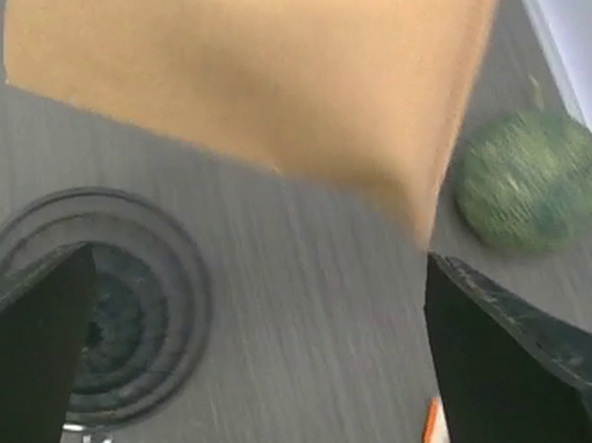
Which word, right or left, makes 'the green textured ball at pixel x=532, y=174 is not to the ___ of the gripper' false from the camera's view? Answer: right
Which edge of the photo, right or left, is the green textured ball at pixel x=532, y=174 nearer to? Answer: right
